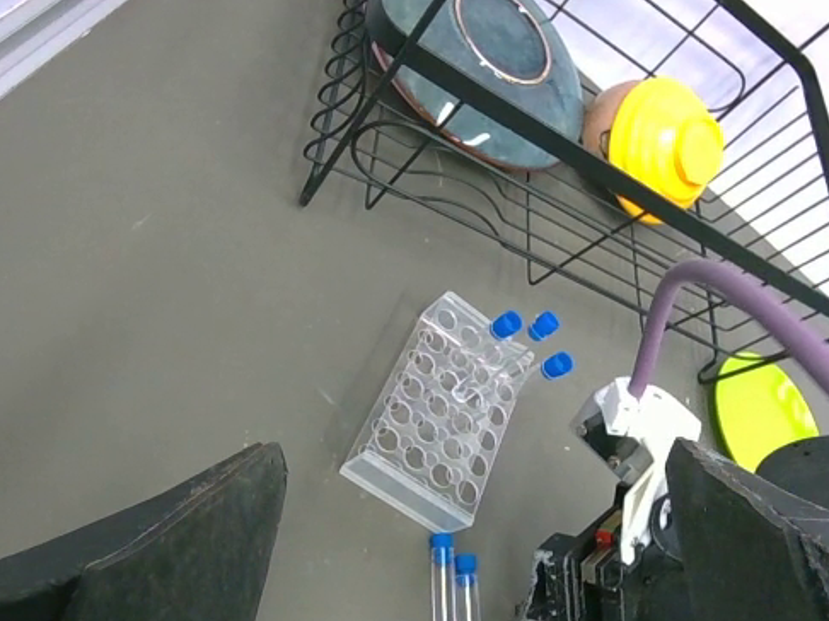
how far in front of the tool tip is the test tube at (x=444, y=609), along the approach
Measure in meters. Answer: 0.062 m
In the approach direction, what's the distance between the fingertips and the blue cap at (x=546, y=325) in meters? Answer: 0.193 m
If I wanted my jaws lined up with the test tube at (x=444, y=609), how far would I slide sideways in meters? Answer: left by 0.016 m
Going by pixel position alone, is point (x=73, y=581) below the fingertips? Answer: yes
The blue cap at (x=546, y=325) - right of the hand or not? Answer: yes
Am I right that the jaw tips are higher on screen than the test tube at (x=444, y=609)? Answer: yes
